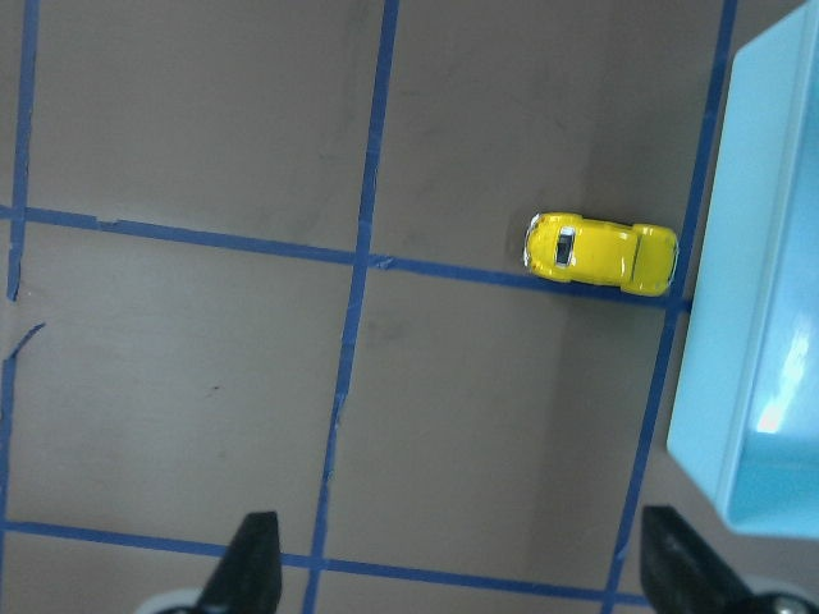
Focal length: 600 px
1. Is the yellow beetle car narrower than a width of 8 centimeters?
Yes
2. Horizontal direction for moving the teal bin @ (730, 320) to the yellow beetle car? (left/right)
Left
